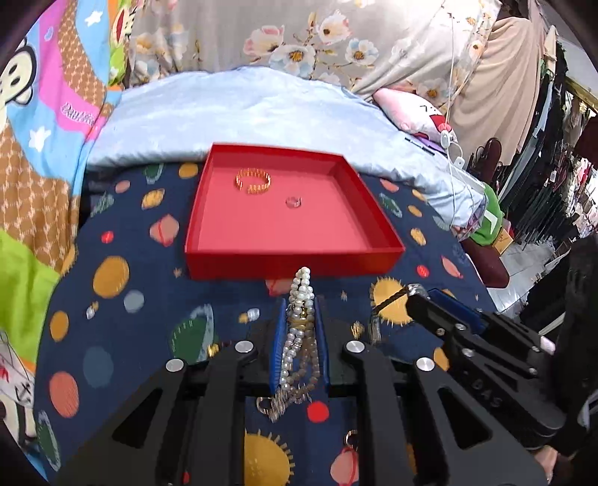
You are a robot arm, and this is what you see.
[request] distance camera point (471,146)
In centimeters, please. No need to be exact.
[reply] 98 cm
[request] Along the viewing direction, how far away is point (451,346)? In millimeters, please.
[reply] 96 mm
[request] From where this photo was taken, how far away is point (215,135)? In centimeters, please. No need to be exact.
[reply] 39 cm
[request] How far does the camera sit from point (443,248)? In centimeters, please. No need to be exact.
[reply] 37 cm
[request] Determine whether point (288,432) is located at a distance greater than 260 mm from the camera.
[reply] No
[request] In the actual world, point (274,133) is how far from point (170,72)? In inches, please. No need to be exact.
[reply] 34 in
